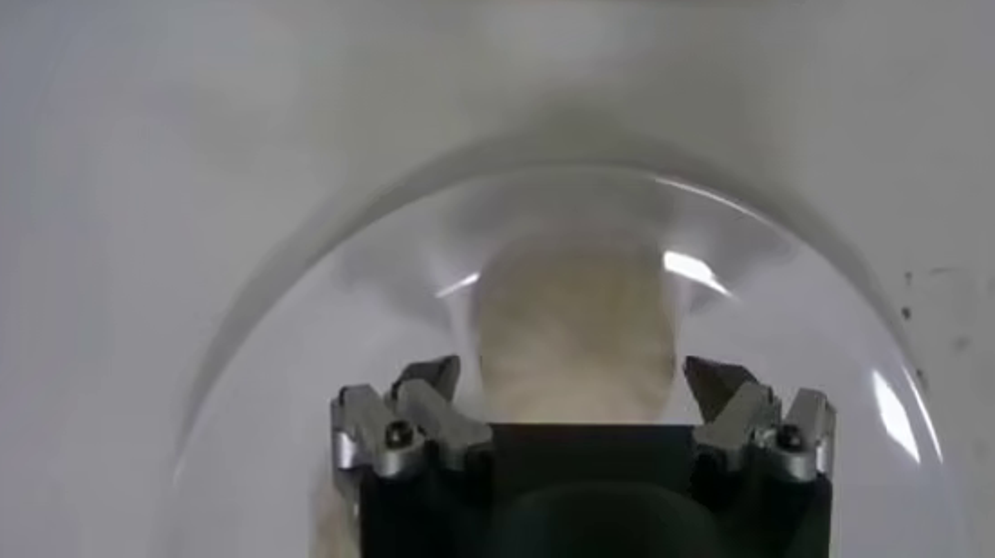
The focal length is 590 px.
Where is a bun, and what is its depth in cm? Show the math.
Position in the image: (567, 318)
Edge pixels: (474, 328), (674, 328)
Span in the image = 674 - 474 = 200 px
True span ≈ 8.3 cm
Distance from the camera = focal length * true span / span in the image = 590 * 8.3 / 200 = 24.5 cm
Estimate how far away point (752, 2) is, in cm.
26.8
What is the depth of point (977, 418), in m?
0.267
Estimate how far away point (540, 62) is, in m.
0.256
